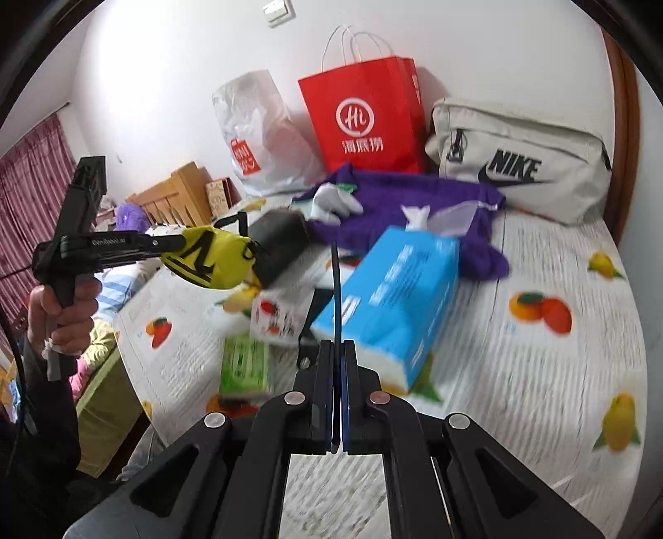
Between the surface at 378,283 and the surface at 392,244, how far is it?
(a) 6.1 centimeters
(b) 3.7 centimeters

(a)

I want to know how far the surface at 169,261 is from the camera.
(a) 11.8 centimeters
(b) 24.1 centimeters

(b)

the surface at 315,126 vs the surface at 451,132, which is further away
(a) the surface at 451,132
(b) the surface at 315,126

(b)

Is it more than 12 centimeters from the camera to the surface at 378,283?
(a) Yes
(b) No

(a)

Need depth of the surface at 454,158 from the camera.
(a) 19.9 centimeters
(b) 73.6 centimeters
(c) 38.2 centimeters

(c)

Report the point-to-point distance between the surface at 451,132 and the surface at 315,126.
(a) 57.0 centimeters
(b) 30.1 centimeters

(b)

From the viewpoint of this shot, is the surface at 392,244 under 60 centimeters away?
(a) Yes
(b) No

(a)

